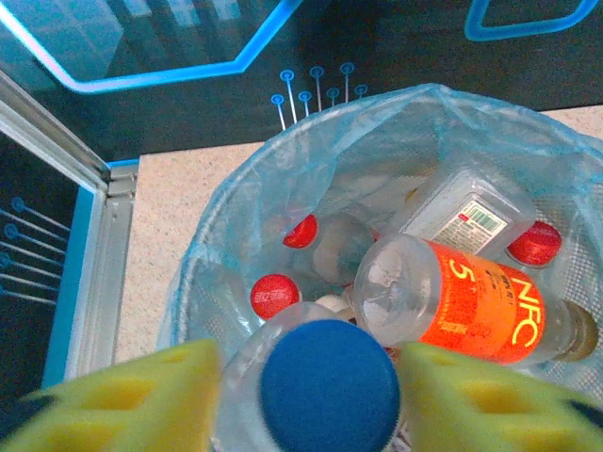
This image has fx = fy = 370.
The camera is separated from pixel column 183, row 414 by 2.7 inches.
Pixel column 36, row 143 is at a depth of 18.5 inches.
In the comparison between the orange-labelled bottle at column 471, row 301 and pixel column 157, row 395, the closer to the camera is pixel column 157, row 395.
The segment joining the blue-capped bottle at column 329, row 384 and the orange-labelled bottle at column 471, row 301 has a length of 5.0 inches.
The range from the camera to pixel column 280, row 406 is 2.8 inches.
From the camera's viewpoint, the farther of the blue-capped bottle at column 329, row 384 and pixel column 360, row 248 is pixel column 360, row 248.
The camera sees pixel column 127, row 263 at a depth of 20.3 inches.
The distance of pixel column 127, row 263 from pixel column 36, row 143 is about 7.6 inches.
